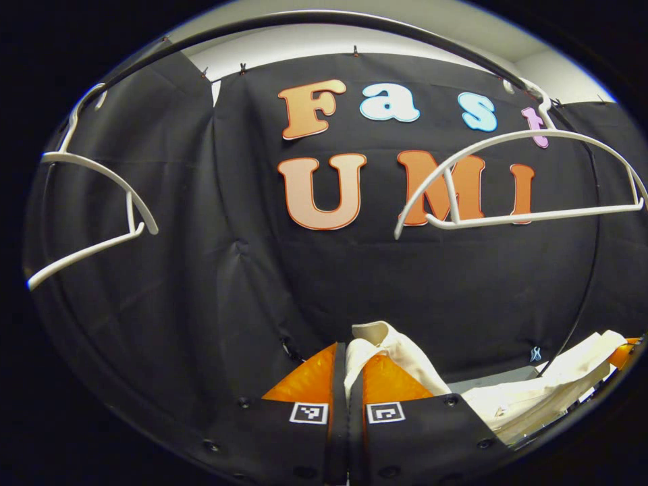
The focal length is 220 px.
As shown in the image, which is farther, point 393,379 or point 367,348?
point 367,348

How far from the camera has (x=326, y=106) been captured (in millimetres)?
707

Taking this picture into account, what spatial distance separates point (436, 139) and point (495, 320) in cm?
92.9

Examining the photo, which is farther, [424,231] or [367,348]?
[424,231]

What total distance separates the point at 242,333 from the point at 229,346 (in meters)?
0.098

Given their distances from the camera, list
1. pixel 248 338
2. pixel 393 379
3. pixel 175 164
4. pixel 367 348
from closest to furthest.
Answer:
pixel 393 379, pixel 367 348, pixel 175 164, pixel 248 338

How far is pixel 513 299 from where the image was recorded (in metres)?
0.645

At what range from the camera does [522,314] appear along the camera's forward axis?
2.057ft

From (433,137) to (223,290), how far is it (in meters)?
1.039

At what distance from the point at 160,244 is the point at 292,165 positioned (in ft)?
1.847

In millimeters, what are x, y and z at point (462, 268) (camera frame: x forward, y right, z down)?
(718, 542, 117)

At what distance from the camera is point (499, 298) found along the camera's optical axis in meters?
0.675

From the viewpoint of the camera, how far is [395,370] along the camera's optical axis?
0.098 meters

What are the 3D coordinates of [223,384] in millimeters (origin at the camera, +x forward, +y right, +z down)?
(560, -384, 575)

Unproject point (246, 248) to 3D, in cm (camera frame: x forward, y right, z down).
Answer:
(86.0, -32.3, 2.3)

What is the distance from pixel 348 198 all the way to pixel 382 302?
0.492m

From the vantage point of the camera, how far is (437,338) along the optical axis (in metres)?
0.806

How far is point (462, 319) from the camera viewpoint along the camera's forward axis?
0.755 meters

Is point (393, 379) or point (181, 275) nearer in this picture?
point (393, 379)

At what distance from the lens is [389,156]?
2.295 feet

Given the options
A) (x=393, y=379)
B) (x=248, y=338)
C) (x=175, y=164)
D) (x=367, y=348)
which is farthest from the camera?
(x=248, y=338)

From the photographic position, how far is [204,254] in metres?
0.707

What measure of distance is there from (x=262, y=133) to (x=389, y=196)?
0.589 metres
